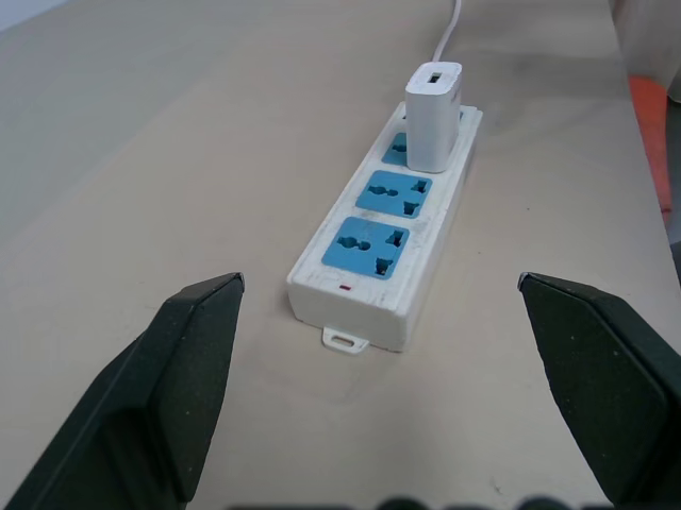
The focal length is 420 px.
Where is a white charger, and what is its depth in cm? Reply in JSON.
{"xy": [433, 87], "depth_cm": 20.3}
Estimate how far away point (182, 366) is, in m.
0.067
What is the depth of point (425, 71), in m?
0.214
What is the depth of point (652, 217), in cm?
23.2
